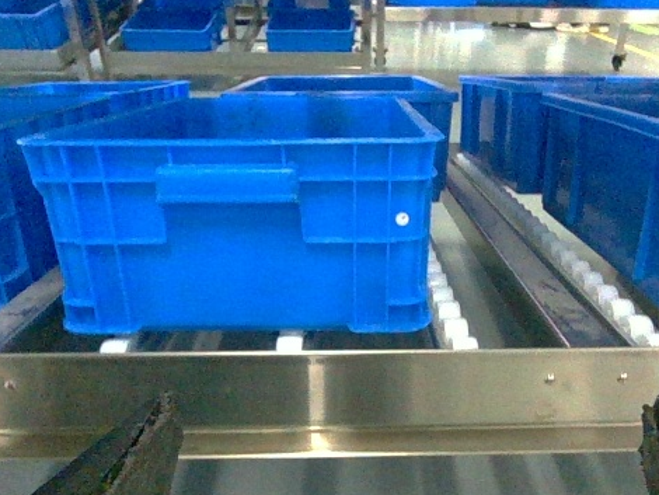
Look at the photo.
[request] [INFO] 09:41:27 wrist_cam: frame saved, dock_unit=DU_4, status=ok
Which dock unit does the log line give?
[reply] The log line gives the dock unit as DU_4.
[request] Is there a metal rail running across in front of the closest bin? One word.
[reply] Yes
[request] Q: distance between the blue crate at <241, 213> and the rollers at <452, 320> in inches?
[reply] 8.4 inches
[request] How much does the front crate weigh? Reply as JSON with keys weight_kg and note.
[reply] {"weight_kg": null, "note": "can't tell the weight from a photo"}
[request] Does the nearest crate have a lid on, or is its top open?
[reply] Its top is open, with no lid on it.
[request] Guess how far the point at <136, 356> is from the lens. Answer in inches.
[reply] 16.2 inches
